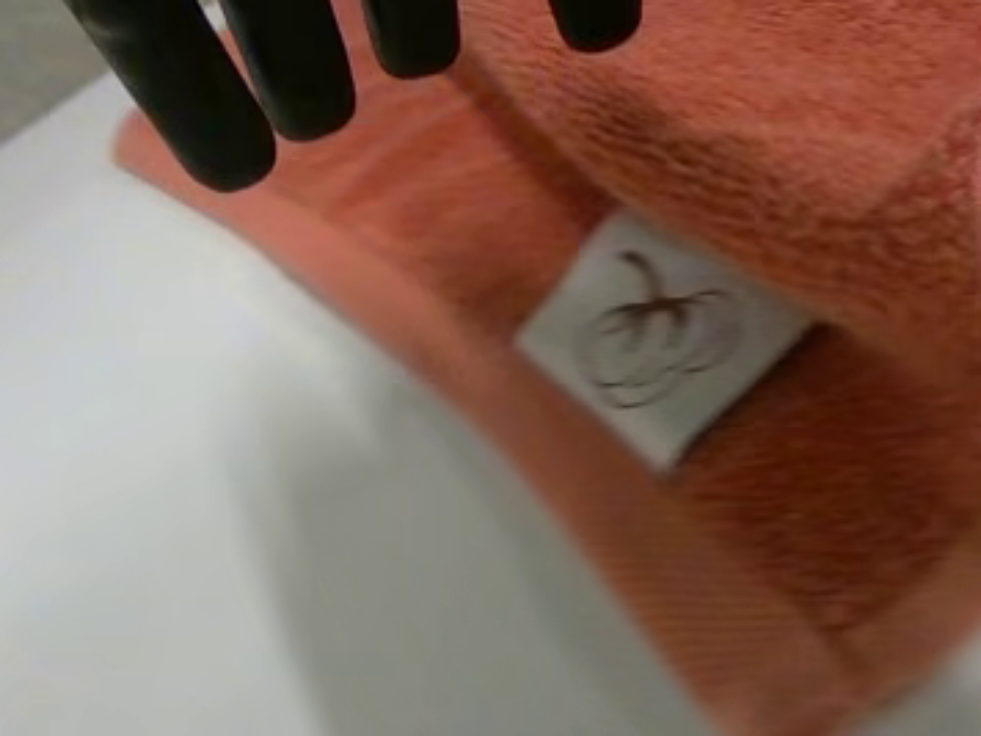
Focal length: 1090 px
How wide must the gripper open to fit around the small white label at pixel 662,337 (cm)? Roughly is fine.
Maybe 3 centimeters.

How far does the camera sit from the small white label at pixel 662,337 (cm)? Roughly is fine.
Somewhere near 18 centimeters.

